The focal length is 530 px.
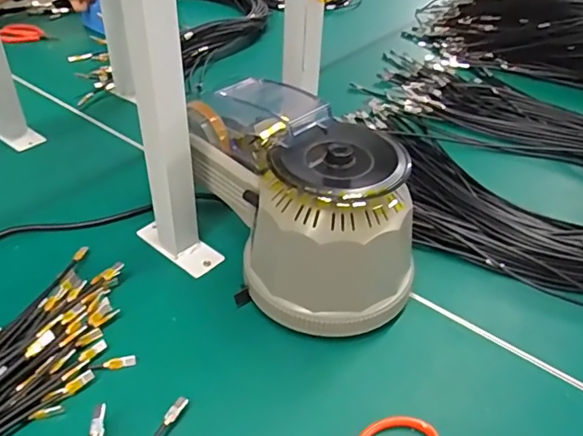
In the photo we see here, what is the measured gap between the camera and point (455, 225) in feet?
1.88

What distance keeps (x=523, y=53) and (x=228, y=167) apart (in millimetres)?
704

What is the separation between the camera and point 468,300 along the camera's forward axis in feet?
1.76

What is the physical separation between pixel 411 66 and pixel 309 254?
633mm

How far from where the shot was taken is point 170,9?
1.311ft

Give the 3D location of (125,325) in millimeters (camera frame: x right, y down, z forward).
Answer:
(-148, 96, 479)

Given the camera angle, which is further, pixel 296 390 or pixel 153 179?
pixel 153 179

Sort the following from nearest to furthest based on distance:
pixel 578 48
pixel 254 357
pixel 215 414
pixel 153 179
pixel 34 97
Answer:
pixel 215 414 → pixel 254 357 → pixel 153 179 → pixel 34 97 → pixel 578 48

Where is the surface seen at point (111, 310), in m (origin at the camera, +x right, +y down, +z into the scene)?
(-0.162, 0.084, 0.484)

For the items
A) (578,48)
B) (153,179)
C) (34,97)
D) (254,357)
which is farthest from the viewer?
(578,48)

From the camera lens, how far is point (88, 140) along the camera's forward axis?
721mm

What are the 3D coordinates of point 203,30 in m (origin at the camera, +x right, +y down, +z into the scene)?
(-0.156, -0.335, 0.937)

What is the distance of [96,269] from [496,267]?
0.40 metres

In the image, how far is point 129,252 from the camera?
55.0cm

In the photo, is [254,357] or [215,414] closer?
[215,414]

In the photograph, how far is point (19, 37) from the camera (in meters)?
0.98

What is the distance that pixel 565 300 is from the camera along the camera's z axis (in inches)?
19.80

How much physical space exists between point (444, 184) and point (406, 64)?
0.40m

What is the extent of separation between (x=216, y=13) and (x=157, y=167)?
77.9 centimetres

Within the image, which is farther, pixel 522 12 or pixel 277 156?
pixel 522 12

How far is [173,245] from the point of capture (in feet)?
1.77

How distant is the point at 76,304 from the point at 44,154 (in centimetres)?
31.2

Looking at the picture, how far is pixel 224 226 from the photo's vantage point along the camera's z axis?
57.6cm
